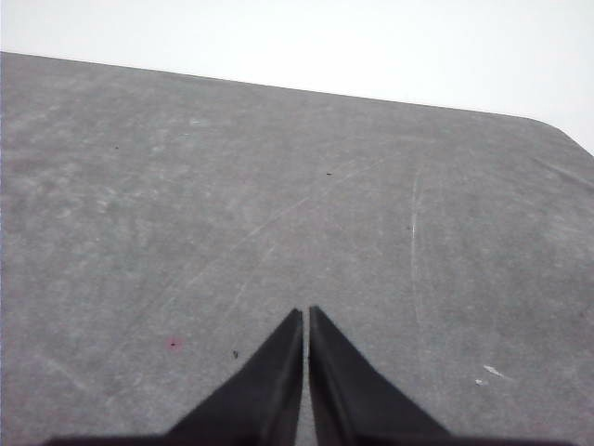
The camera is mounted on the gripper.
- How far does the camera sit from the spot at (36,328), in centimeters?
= 24.4
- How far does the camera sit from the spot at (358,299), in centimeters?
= 29.6
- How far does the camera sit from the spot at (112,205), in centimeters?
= 35.5
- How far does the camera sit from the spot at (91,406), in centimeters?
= 21.0
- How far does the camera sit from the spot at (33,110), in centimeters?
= 49.8
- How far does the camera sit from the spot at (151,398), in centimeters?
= 21.7
